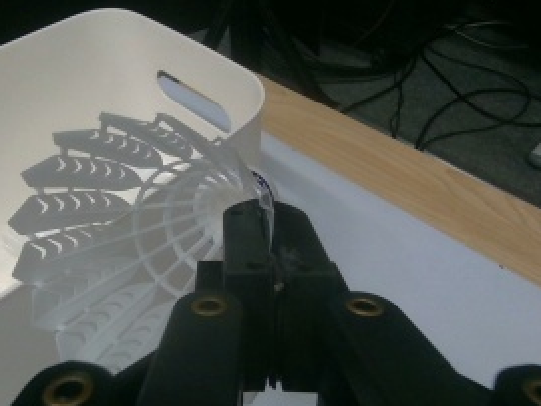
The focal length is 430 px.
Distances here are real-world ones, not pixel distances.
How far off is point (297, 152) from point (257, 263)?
35.6 cm

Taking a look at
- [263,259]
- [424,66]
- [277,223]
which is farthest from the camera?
[424,66]

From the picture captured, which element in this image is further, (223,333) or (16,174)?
(16,174)

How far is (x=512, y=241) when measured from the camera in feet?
1.290

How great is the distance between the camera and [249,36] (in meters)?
1.517

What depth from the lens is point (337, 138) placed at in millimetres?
478

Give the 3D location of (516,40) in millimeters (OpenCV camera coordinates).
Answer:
(913, -608, 1757)

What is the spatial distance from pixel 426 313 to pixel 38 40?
13.39 inches

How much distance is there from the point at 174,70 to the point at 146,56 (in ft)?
0.108

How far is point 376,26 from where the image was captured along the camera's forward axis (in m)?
1.467

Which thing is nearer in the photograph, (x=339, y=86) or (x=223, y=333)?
(x=223, y=333)

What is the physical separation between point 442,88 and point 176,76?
4.777ft

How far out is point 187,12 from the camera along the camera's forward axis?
1534mm

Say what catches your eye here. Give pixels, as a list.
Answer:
- white plastic shuttlecock (124, 235)

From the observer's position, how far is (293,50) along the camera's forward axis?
1472 mm

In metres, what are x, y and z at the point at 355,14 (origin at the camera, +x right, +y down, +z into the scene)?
(0.271, -0.616, 1.474)

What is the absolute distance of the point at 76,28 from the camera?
1.015ft

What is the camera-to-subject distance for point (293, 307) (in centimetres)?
7.9
